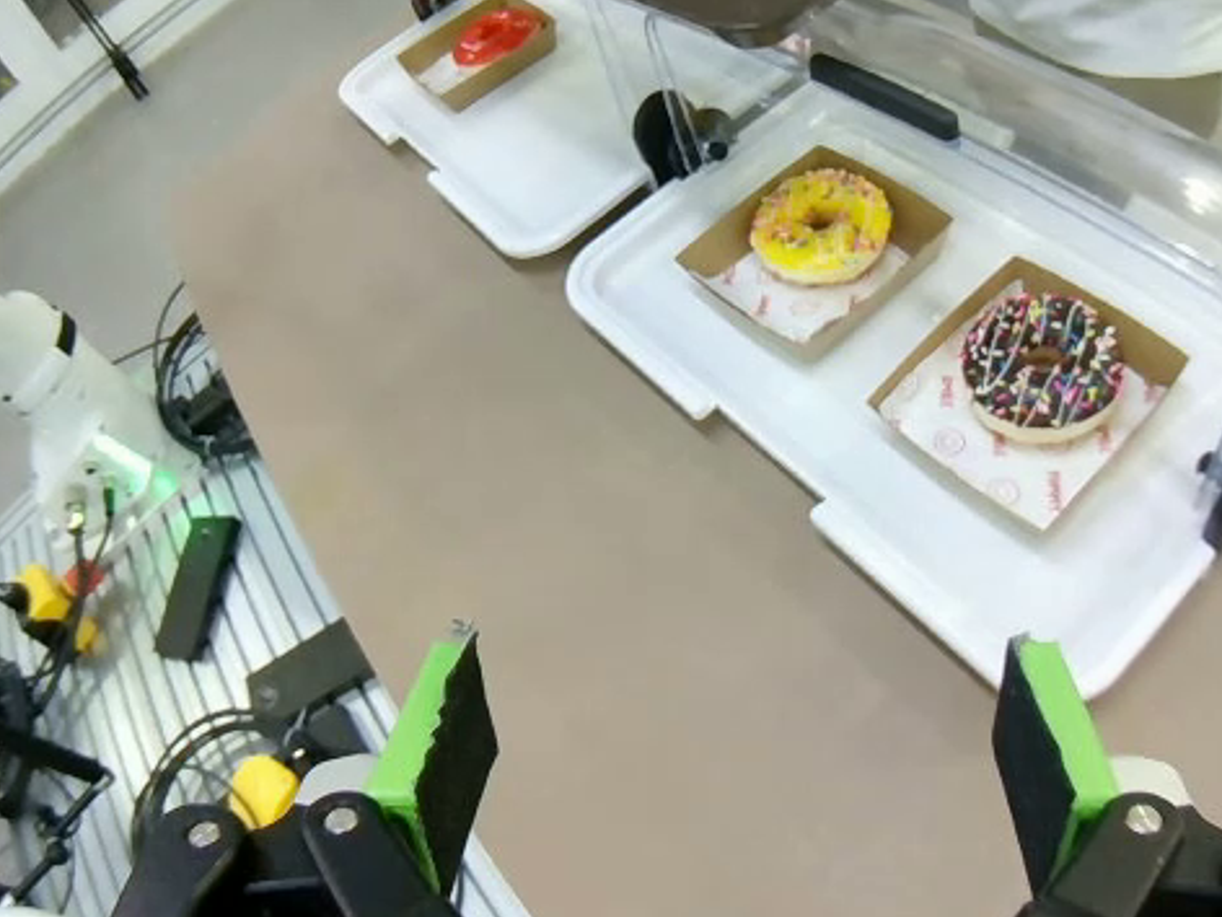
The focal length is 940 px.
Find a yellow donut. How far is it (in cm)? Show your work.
Pixel: (824, 224)
Endpoints: (757, 214), (886, 240)
Span in pixels = sqrt((886 - 757)^2 + (240 - 214)^2) = 132 px
Actual span: about 9.0 cm
Depth = focal length * actual span / span in pixels = 940 * 9.0 / 132 = 64.1 cm
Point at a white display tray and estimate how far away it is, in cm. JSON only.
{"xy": [1093, 586], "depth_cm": 44.7}
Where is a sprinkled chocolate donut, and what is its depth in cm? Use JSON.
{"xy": [1042, 356], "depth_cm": 49.9}
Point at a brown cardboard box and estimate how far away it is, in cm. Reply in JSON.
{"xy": [922, 224], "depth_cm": 60.1}
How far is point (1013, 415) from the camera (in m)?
0.490
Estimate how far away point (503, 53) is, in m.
0.861
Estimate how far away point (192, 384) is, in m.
0.960
